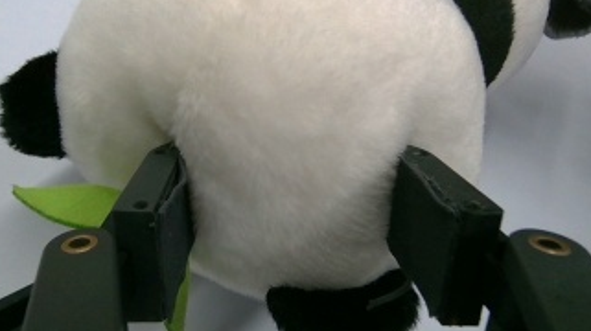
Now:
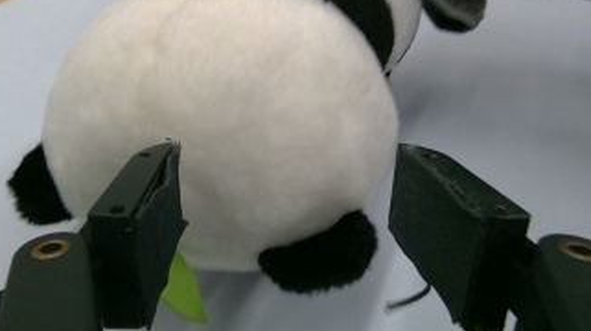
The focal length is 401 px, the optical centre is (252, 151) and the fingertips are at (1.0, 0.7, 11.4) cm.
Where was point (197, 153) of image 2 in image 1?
[251, 153]
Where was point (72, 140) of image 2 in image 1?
[106, 78]
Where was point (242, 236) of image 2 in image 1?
[260, 262]
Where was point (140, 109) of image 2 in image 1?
[200, 69]
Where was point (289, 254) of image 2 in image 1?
[308, 301]
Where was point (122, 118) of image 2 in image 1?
[173, 73]
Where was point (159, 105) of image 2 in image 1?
[227, 73]
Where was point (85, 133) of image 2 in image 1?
[124, 76]
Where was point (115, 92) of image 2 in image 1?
[174, 33]
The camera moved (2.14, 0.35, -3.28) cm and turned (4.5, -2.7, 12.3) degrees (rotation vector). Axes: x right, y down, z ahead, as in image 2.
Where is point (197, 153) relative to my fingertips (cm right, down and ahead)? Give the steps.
Match in image 1: (251, 153)
Lens distortion: small
Corrected for the turn = (251, 153) rotated by (-4.5, 2.7, -12.3) degrees = (274, 182)
Shift in x = 274 - 197 = 77 px
Pixels from centre = 274 - 252 = 22 px
Depth = (focal length * move right - pixels from centre * move ahead) / shift = (401 * 2.14 - 22 * (-3.28)) / 77 = (858.14 - (-72.16)) / 77 = 930.3 / 77 = 12.1 cm
Right of the camera = (x - centre x) * depth / focal length = (197 - 252) * 12.1 / 401 = -1.7 cm
Down from the camera = (y - centre y) * depth / focal length = (153 - 151) * 12.1 / 401 = 0.1 cm
From the fingertips = (right, down, depth) - fingertips = (-1.7, 0.1, 12.1) - (1.0, 0.7, 11.4) = (-2.7, -0.6, 0.7) cm
Would closing now pinch that exact spot? maybe
